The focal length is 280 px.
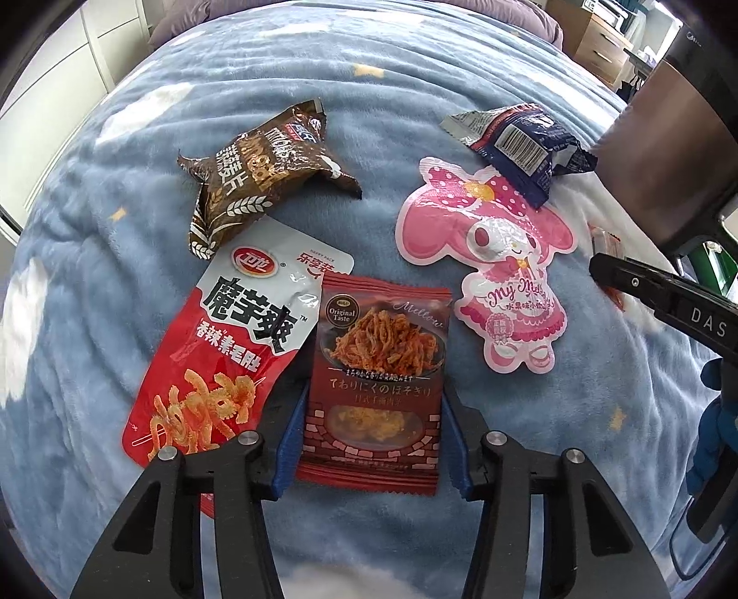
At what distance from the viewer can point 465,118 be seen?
0.148 metres

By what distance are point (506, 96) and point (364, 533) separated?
0.326 m

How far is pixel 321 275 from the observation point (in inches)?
4.71

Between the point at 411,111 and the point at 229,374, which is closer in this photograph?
the point at 229,374

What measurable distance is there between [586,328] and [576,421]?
0.049 metres

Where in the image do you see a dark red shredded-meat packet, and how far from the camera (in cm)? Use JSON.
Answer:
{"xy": [376, 369], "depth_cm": 10.4}

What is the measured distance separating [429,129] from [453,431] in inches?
6.78

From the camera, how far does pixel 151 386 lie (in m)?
0.097

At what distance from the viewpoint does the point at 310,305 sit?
11.5 centimetres

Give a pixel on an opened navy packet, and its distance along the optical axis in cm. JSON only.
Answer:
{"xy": [521, 143], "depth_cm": 12.9}

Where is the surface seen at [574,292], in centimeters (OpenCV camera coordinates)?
(11.0, -1.0, 12.4)

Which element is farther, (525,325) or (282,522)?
(525,325)

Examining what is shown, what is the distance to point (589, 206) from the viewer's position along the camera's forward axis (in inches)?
5.92

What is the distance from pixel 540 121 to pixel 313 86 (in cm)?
16.3

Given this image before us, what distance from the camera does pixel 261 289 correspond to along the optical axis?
116mm

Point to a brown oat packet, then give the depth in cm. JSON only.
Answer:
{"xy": [258, 175], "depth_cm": 10.8}

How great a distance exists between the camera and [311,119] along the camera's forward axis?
0.463 feet

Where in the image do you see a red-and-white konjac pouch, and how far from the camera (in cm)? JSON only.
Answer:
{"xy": [230, 350], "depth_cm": 10.5}

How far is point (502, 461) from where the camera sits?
0.064m

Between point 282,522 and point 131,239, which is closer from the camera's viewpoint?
point 282,522

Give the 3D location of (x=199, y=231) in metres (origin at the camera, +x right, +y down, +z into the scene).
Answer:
(-0.078, -0.036, 0.108)

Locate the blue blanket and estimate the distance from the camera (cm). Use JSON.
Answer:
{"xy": [323, 92], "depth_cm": 15.9}
